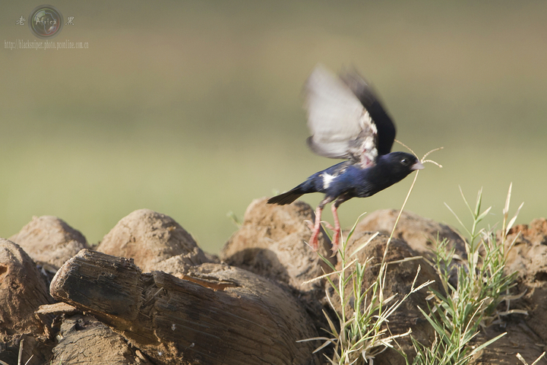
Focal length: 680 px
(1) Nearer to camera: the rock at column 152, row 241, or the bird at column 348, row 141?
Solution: bird
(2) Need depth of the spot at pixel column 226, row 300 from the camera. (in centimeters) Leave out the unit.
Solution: 32.1
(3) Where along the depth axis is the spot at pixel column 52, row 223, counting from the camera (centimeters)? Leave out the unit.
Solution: 42.1
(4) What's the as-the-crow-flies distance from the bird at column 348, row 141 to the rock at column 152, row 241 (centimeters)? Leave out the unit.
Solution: 13.3
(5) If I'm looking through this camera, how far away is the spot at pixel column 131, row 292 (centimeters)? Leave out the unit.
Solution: 29.3
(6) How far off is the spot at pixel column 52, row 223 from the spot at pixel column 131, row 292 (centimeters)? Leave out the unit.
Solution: 15.1
